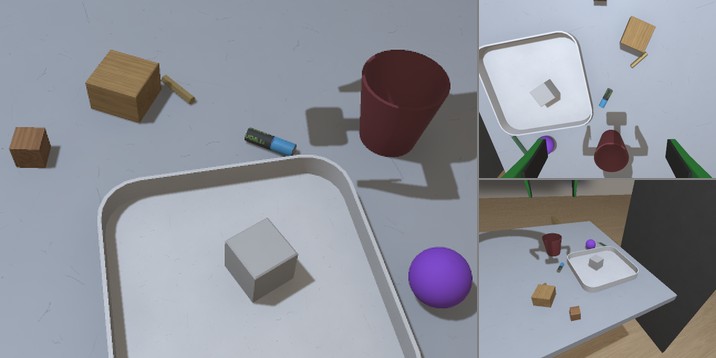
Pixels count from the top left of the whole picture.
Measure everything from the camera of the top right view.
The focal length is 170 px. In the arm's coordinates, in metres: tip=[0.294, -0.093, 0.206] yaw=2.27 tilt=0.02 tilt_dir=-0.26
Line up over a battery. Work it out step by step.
Battery: at (605, 97)
Where the gripper would land: (608, 78)
Error right in the picture ≈ -0.008 m
Error up in the picture ≈ -0.043 m
Picture right, in the arm's axes = (cos(yaw), sin(yaw)) = (cos(2.27), sin(2.27)) = (-0.644, 0.765)
Picture up, in the arm's axes = (-sin(yaw), cos(yaw)) = (-0.765, -0.644)
Move = error right × picture right + error up × picture up = -0.008 × (-0.644, 0.765) + (-0.043) × (-0.765, -0.644) = (0.038, 0.022) m
Target = tip + move = (0.294, -0.093) + (0.038, 0.022) = (0.332, -0.071) m
Distance to move = √(0.038² + 0.022²) = 0.044 m
Lined up before moving (within 0.02 m)? 0.044 ≥ 0.02, so no
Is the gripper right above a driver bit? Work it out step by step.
Driver bit: at (638, 59)
Where the gripper would land: (608, 78)
Error right in the picture ≈ 0.068 m
Error up in the picture ≈ 0.047 m
Picture right, in the arm's axes = (cos(yaw), sin(yaw)) = (cos(2.27), sin(2.27)) = (-0.644, 0.765)
Picture up, in the arm's axes = (-sin(yaw), cos(yaw)) = (-0.765, -0.644)
Move = error right × picture right + error up × picture up = 0.068 × (-0.644, 0.765) + 0.047 × (-0.765, -0.644) = (-0.080, 0.022) m
Target = tip + move = (0.294, -0.093) + (-0.080, 0.022) = (0.214, -0.071) m
Distance to move = √((-0.080)² + 0.022²) = 0.083 m
Lined up (within 0.02 m)? 0.083 ≥ 0.02, so no
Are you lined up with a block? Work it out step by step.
Block: at (637, 34)
Where the gripper would land: (608, 78)
Error right in the picture ≈ 0.058 m
Error up in the picture ≈ 0.100 m
Picture right, in the arm's axes = (cos(yaw), sin(yaw)) = (cos(2.27), sin(2.27)) = (-0.644, 0.765)
Picture up, in the arm's axes = (-sin(yaw), cos(yaw)) = (-0.765, -0.644)
Move = error right × picture right + error up × picture up = 0.058 × (-0.644, 0.765) + 0.100 × (-0.765, -0.644) = (-0.114, -0.020) m
Target = tip + move = (0.294, -0.093) + (-0.114, -0.020) = (0.180, -0.113) m
Distance to move = √((-0.114)² + (-0.020)²) = 0.116 m
Lined up (within 0.02 m)? 0.116 ≥ 0.02, so no
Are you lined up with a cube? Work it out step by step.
Cube: at (545, 93)
Where the gripper would land: (608, 78)
Error right in the picture ≈ -0.143 m
Error up in the picture ≈ -0.022 m
Picture right, in the arm's axes = (cos(yaw), sin(yaw)) = (cos(2.27), sin(2.27)) = (-0.644, 0.765)
Picture up, in the arm's axes = (-sin(yaw), cos(yaw)) = (-0.765, -0.644)
Move = error right × picture right + error up × picture up = -0.143 × (-0.644, 0.765) + (-0.022) × (-0.765, -0.644) = (0.109, -0.095) m
Target = tip + move = (0.294, -0.093) + (0.109, -0.095) = (0.403, -0.188) m
Distance to move = √(0.109² + (-0.095)²) = 0.145 m
Lined up (within 0.02 m)? 0.145 ≥ 0.02, so no
